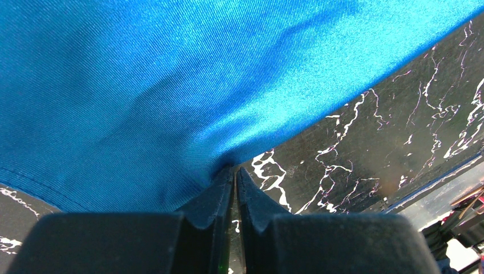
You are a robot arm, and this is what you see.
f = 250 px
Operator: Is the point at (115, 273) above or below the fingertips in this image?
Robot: below
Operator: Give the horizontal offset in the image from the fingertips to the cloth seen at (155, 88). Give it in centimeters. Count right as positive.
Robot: -2.9
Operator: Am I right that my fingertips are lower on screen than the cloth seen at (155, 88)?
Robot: yes
